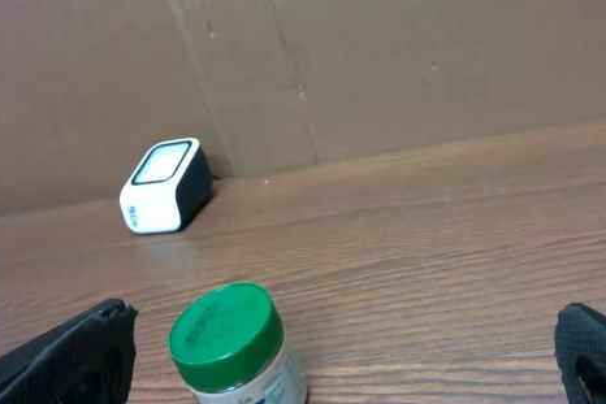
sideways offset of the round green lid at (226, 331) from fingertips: Left 0.08 metres.
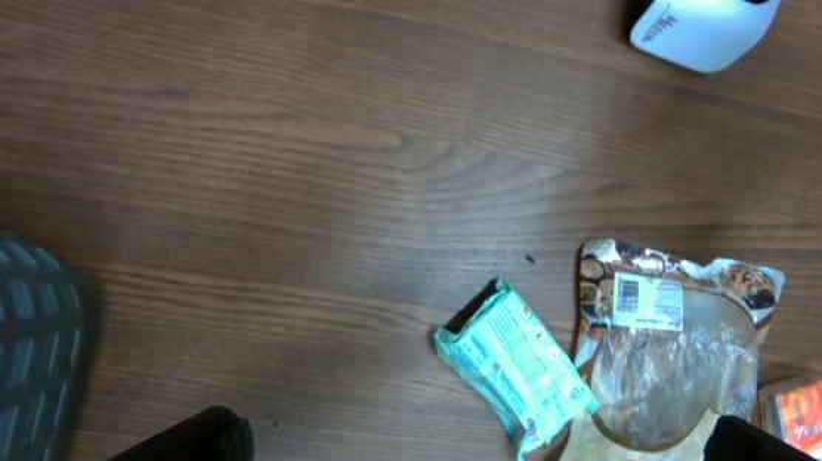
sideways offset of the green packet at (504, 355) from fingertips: Right 0.02 metres.
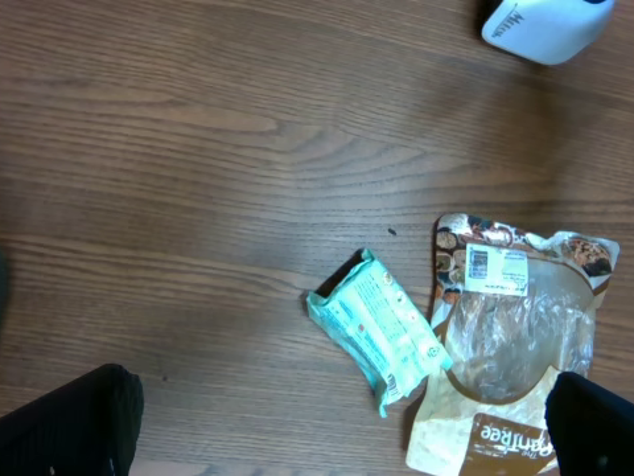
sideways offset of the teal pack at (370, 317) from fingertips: Right 0.02 metres.
